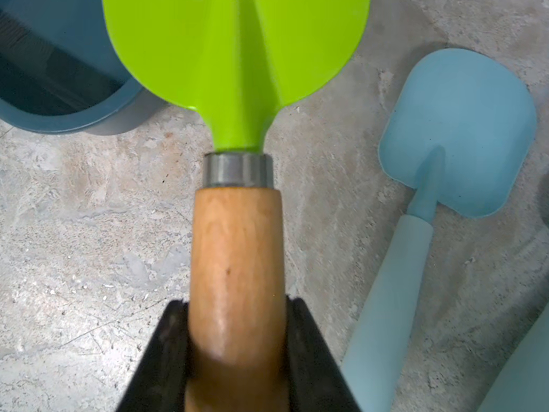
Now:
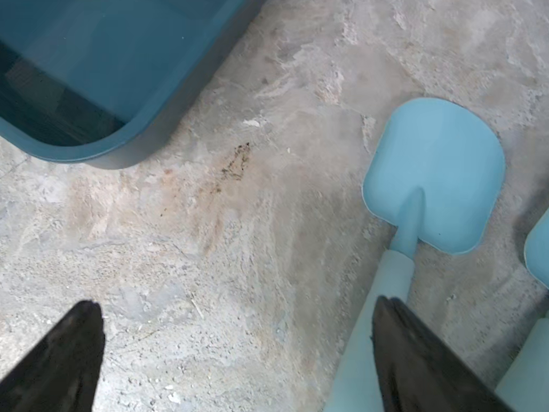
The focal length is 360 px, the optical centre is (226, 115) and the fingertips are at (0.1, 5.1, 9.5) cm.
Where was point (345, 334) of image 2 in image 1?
[359, 299]
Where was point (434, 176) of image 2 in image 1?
[456, 134]
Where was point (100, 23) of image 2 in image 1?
out of view
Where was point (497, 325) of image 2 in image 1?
[517, 288]
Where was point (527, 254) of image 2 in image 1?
out of view
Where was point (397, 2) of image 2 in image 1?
out of view
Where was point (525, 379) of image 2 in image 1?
[545, 340]
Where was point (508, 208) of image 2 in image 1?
[534, 167]
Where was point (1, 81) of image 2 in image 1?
out of view
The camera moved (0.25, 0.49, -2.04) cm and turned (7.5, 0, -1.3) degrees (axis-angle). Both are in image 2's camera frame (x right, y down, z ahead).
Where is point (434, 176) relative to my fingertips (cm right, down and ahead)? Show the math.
Match in image 1: (456, 134)
Lens distortion: small
Without the rotation = (456, 134) rotated by (-7.5, 0, 1.3) degrees = (459, 187)
Parallax in x = 459 − 434 = 25 px
Pixels from centre = 459 − 226 = 233 px
Depth = (focal length × move right − pixels from centre × move ahead) ÷ parallax = (360 × 0.25 − 233 × (-2.04)) ÷ 25 = (90 − (-475.32)) ÷ 25 = 565.32 ÷ 25 = 22.6 cm
Right of the camera ≈ 13.1 cm
Down from the camera ≈ 3.6 cm
Offset = (right, down, depth) − fingertips = (13.1, 3.6, 22.6) − (0.1, 5.1, 9.5) = (13.0, -1.5, 13.1) cm
Between the fingers? no
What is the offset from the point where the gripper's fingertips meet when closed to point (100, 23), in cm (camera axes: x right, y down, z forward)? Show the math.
Match in image 1: out of view, so can't triangulate
Depth ≈ 29.0 cm
Right of the camera ≈ -10.1 cm
Down from the camera ≈ -6.9 cm
Offset = (right, down, depth) − fingertips = (-10.1, -6.9, 29.0) − (0.1, 5.1, 9.5) = (-10.2, -12.0, 19.5) cm
Between the fingers? no
